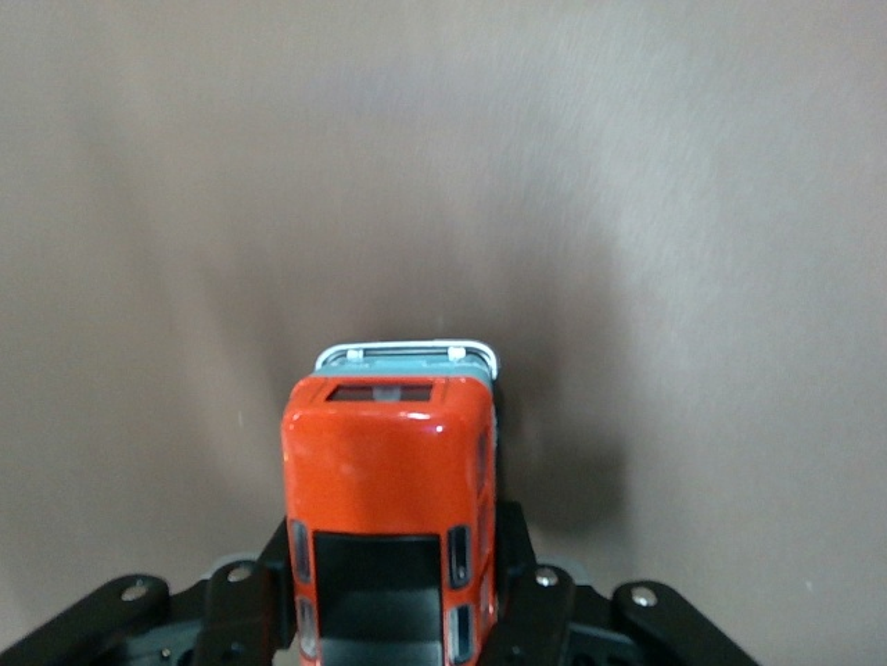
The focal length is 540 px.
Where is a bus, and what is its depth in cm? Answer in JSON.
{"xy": [390, 426], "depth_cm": 10.6}
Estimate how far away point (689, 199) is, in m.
0.142
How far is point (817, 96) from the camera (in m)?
0.134
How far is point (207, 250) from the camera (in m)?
0.165
